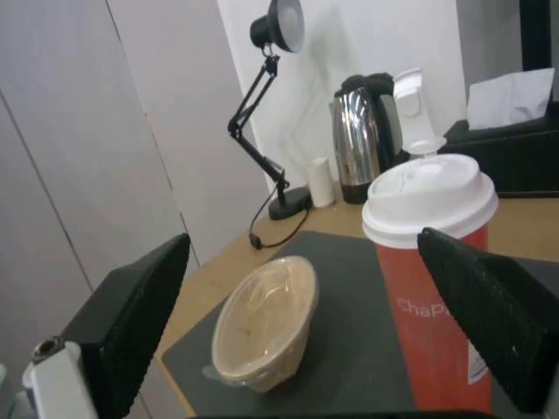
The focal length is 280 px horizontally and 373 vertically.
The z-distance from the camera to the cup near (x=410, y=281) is 0.194 metres.
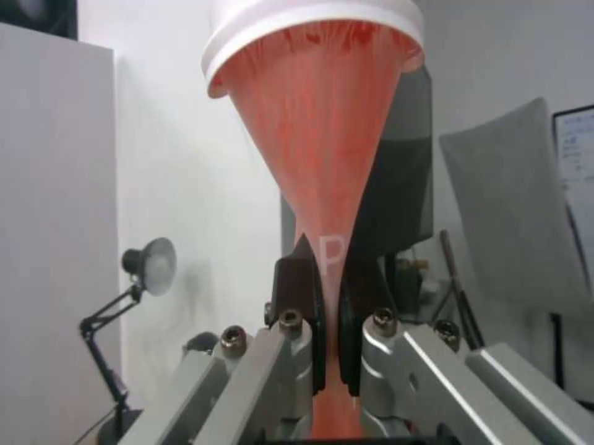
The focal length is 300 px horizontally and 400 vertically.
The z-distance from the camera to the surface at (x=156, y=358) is 1.154 metres.
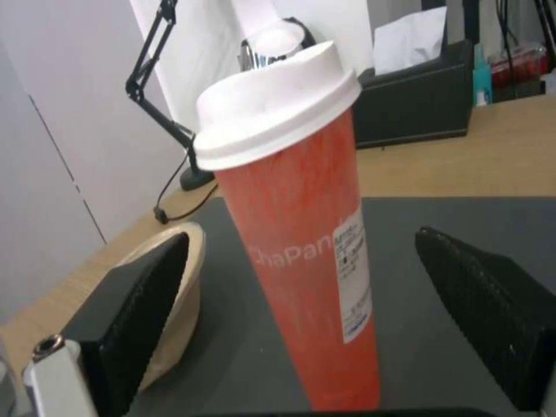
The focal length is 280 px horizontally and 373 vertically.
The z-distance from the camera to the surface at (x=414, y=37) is 0.509 metres.
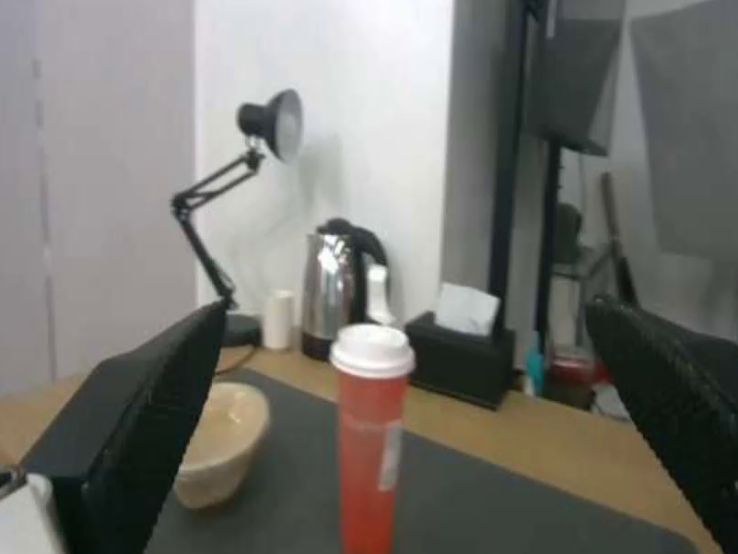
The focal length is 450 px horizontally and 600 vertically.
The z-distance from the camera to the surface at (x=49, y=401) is 0.785 metres.
